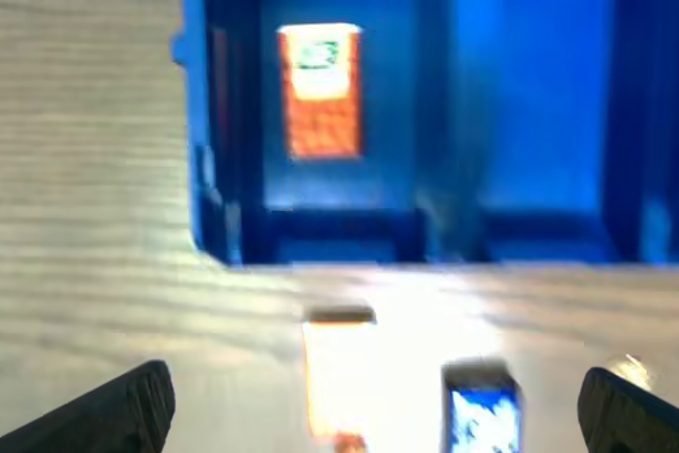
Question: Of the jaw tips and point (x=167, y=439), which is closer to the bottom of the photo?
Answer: Point (x=167, y=439) is closer to the bottom edge than the jaw tips.

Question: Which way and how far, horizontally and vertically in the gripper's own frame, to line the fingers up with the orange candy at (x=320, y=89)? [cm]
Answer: It's 3.1cm left and 4.7cm up in the gripper's frame.

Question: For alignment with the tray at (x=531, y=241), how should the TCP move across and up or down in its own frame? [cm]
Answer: To line the gripper up with the tray at (x=531, y=241) in its own frame, it should move 7.6cm right and 2.4cm down.

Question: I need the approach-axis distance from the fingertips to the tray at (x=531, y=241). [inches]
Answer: 5.0in forward.

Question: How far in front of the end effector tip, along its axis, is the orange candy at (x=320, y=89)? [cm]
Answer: 13.7cm.

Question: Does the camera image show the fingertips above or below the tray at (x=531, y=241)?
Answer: The fingertips appear below the tray at (x=531, y=241) in the camera image.

